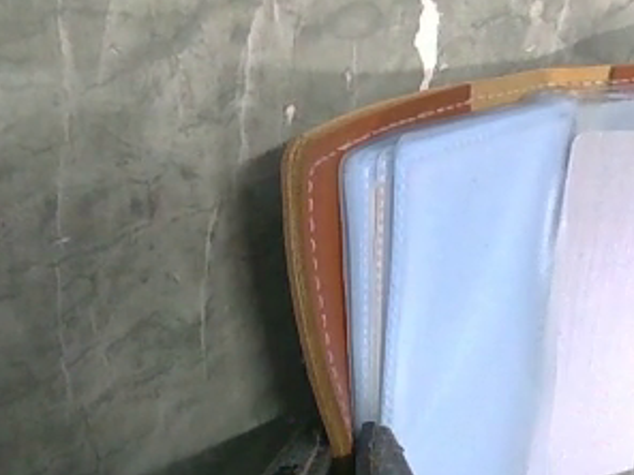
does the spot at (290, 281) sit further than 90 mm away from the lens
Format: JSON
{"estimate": true}
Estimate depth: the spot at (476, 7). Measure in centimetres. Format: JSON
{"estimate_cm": 16.2}
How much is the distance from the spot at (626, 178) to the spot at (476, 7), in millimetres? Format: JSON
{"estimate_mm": 46}
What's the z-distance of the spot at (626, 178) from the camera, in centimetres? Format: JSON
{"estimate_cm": 17.1}
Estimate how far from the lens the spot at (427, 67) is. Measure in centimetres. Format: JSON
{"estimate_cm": 15.6}
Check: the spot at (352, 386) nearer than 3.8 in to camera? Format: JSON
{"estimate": false}
